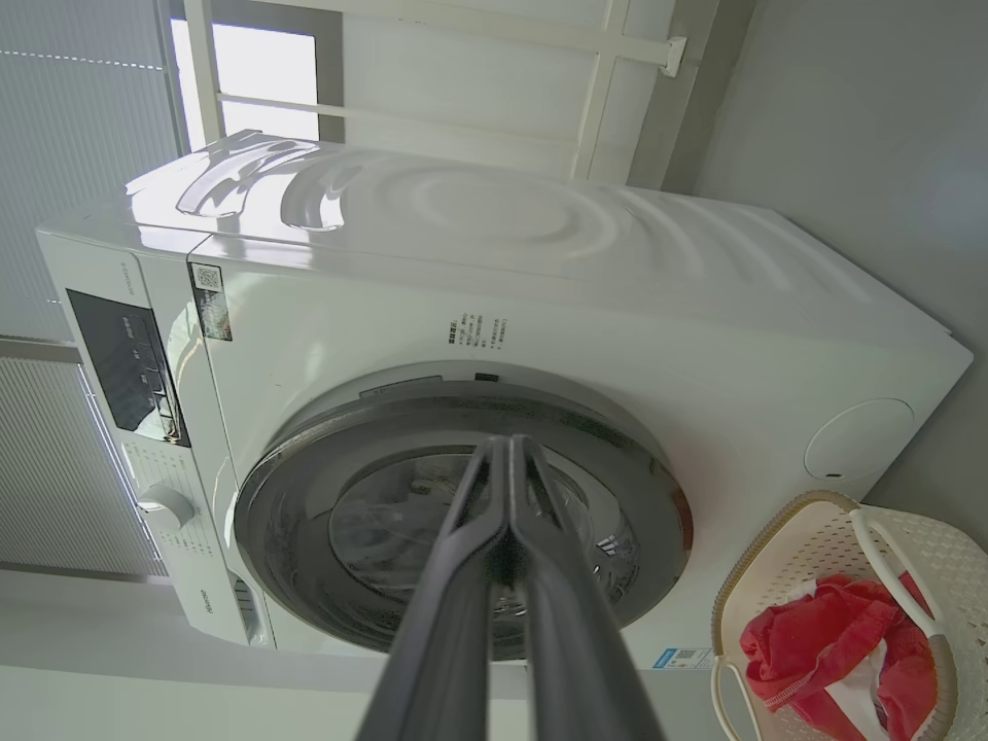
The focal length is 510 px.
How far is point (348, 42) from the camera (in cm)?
107.1
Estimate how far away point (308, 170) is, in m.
0.599
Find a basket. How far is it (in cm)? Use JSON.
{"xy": [834, 536], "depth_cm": 49.3}
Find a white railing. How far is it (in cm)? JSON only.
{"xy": [604, 42], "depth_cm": 100.5}
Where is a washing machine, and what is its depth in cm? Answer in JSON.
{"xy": [353, 307], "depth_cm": 40.4}
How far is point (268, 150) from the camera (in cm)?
65.4
